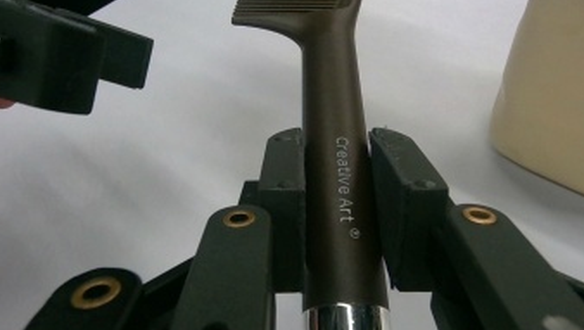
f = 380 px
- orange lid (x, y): not in view
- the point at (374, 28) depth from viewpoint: 29.9 centimeters
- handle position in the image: (337, 177)
